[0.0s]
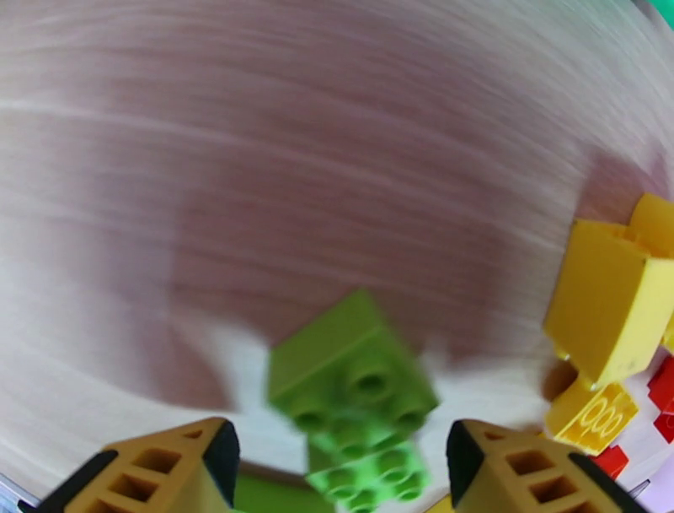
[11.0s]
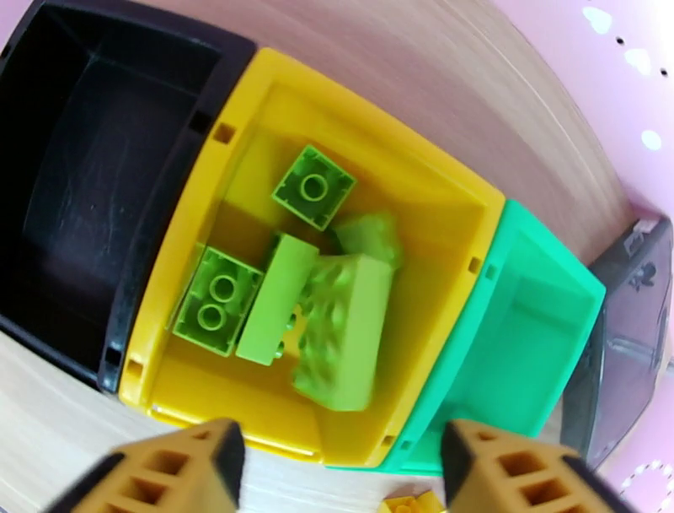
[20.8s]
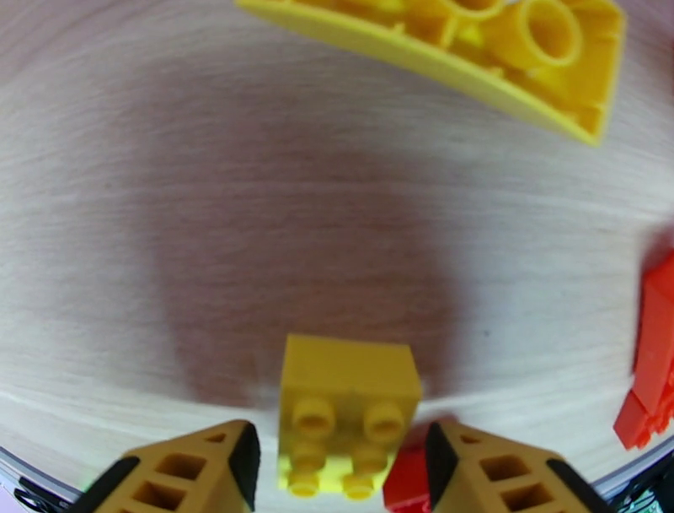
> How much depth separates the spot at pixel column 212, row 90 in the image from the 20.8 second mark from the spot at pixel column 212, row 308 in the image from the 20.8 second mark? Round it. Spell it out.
Two centimetres.
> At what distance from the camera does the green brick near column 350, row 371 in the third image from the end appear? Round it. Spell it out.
Seven centimetres.
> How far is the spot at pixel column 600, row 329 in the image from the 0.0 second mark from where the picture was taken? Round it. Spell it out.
Seven centimetres.
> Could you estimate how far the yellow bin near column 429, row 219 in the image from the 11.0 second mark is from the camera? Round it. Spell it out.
Eighteen centimetres.
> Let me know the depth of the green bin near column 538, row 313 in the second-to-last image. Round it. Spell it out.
Twenty-two centimetres.
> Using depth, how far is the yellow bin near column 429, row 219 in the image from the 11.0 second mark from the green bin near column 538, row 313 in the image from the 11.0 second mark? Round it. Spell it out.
Twelve centimetres.
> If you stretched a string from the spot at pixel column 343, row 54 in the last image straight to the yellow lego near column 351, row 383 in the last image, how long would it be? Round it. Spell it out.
Seven centimetres.
